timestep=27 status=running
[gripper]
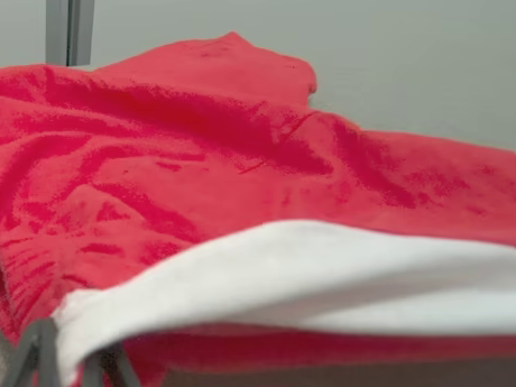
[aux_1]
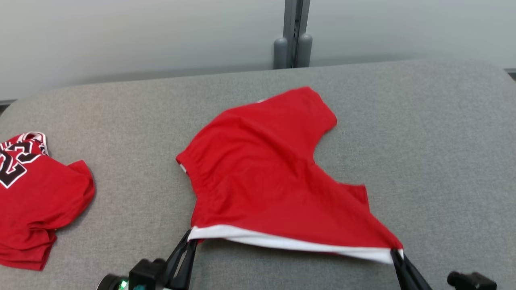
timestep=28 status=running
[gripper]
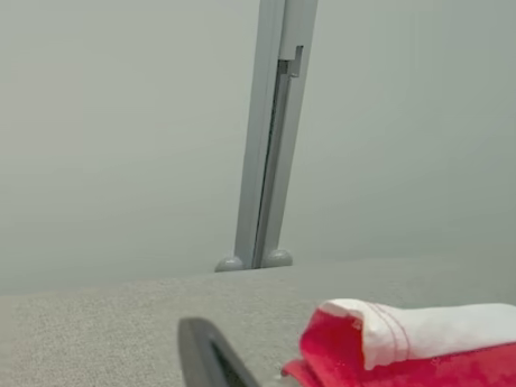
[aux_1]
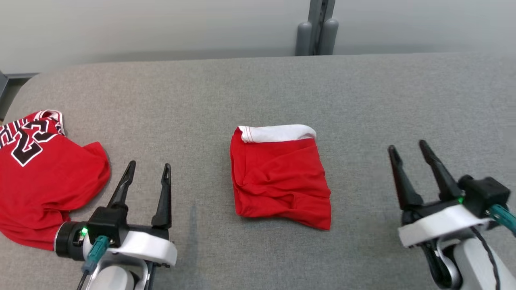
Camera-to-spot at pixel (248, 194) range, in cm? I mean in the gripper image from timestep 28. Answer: 76.0
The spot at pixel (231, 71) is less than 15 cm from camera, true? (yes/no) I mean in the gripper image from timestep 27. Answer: No
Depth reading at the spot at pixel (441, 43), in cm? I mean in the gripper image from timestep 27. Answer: 66.3
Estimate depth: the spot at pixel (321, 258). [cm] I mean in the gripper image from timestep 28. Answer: 84.8
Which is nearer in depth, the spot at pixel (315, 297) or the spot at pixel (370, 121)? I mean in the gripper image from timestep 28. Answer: spot at pixel (315, 297)
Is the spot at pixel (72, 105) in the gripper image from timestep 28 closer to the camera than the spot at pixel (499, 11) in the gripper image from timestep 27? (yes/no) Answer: Yes
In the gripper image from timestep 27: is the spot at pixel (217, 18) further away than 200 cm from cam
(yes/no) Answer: No
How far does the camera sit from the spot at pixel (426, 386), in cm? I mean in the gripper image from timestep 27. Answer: 21.0
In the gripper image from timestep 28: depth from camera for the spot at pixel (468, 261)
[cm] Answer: 51.9
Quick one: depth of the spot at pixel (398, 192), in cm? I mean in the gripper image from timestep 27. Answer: 27.7
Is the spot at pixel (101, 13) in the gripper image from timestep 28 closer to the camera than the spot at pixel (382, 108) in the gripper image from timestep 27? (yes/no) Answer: No
